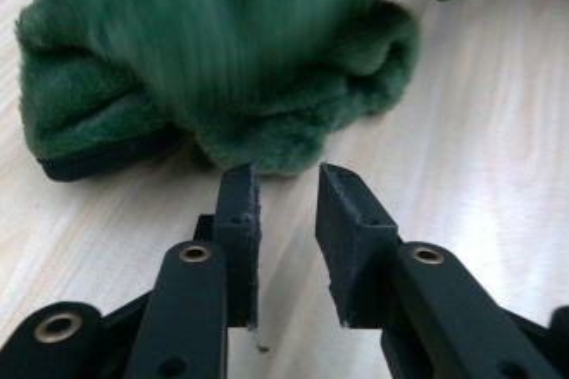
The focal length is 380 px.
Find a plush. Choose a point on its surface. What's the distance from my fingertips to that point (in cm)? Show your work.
Where the fingertips would meet: pixel (287, 197), depth ~ 11.4 cm
Plush: pixel (245, 55), depth ~ 11.6 cm
Ahead = object depth - fingertip depth = 11.6 - 11.4 = 0.2 cm
Right of the fingertips ~ -1.3 cm
Down from the fingertips ~ -4.4 cm
Straight-line distance = sqrt(ahead**2 + right**2 + down**2) = sqrt(0.2**2 + (-1.3)**2 + (-4.4)**2) = 4.6 cm
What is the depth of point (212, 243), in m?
0.074
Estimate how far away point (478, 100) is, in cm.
16.9
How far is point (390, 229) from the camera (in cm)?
7.4
